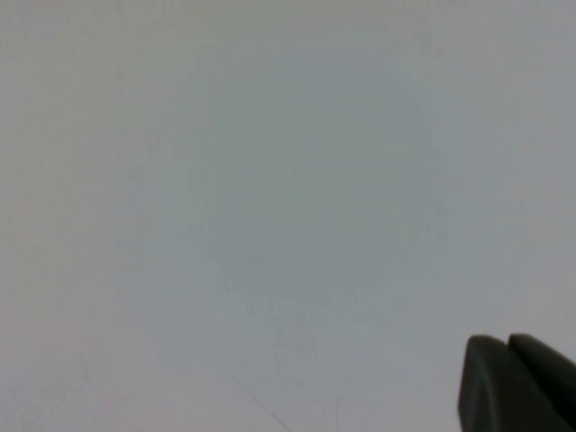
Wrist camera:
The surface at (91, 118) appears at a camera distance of 35.4 cm.
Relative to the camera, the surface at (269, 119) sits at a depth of 34.5 cm.
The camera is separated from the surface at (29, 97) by 35.8 cm.
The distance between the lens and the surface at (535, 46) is 33.6 cm.
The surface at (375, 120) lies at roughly 34.1 cm from the camera.
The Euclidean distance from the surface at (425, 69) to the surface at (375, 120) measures 4.3 cm.
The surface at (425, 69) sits 34.0 cm from the camera.
